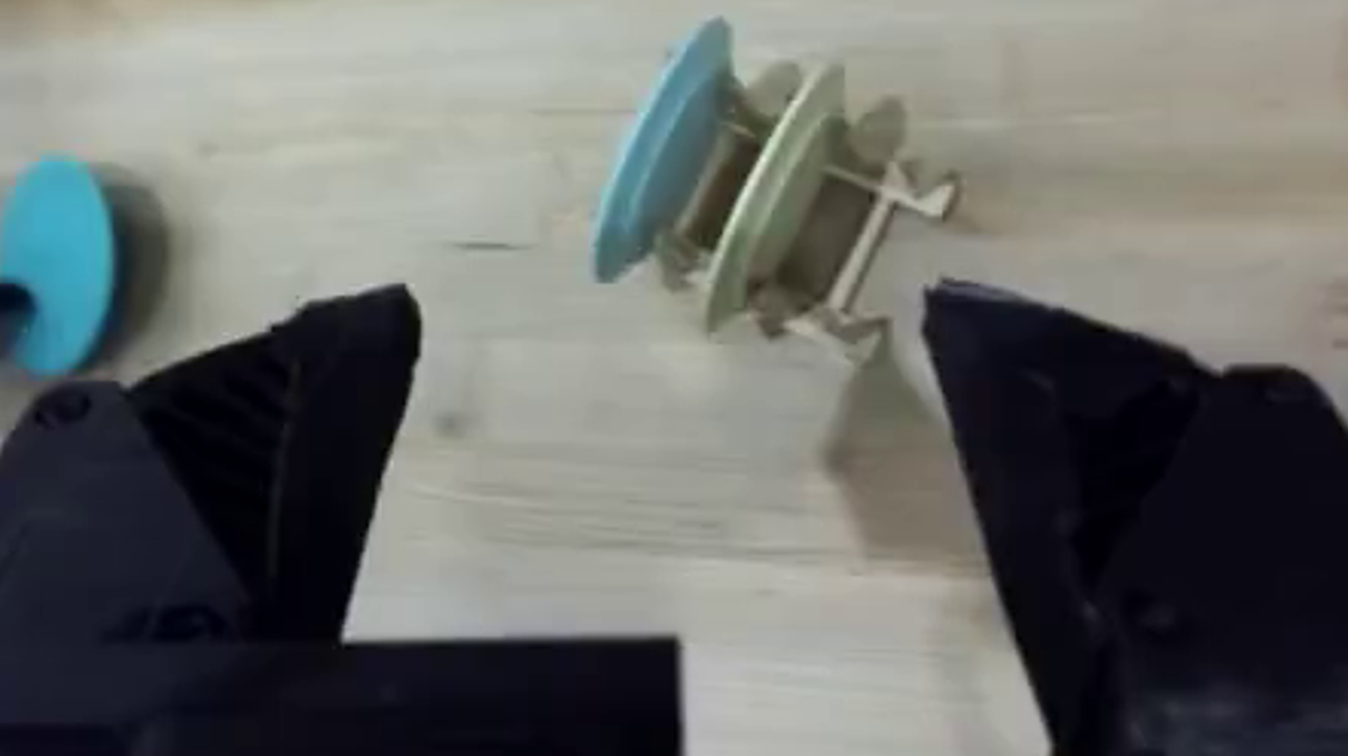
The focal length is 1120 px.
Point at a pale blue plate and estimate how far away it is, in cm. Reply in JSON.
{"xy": [672, 135], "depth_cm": 40.2}
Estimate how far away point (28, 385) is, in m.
0.605
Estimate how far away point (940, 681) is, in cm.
43.5
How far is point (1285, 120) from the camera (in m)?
0.437
